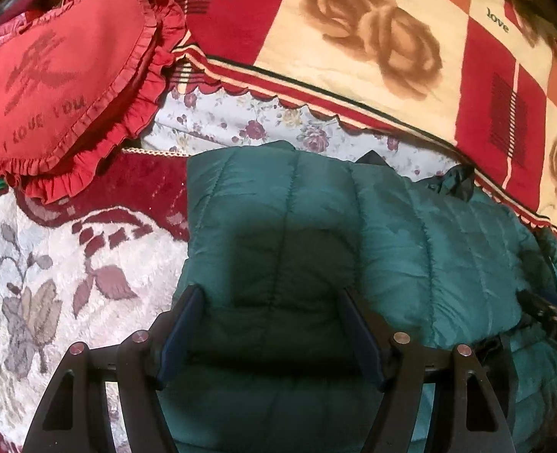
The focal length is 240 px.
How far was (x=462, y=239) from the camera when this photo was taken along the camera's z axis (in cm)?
14.3

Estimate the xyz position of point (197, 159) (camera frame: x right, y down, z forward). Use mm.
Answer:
(-68, -58, 188)

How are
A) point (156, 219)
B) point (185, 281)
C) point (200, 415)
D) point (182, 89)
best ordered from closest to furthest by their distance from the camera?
point (200, 415)
point (185, 281)
point (156, 219)
point (182, 89)

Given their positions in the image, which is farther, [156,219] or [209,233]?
[156,219]

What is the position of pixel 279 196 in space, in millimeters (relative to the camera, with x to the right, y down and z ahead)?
(1, -19, 148)

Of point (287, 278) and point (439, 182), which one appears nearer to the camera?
point (287, 278)

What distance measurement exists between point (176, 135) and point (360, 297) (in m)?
0.29

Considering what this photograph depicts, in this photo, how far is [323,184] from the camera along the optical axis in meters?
0.16

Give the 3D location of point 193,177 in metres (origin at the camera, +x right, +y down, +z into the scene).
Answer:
(-0.067, -0.039, 0.176)

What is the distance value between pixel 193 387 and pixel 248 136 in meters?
0.26

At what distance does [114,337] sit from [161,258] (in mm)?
79

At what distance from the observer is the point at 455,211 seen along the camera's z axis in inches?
6.67

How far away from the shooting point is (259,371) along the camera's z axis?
0.10 m

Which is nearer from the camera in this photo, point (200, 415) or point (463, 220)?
point (200, 415)

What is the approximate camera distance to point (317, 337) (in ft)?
0.34

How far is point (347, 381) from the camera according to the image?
97mm

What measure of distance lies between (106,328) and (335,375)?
16.5 centimetres

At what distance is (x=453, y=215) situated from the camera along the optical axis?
16.3 cm

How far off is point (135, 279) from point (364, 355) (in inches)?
6.93

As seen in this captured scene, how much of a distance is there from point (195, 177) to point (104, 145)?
0.19 meters

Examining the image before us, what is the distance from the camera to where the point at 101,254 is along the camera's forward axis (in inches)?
7.25

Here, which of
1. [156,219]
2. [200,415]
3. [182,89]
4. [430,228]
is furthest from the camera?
[182,89]

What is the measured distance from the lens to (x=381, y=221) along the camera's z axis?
145 mm
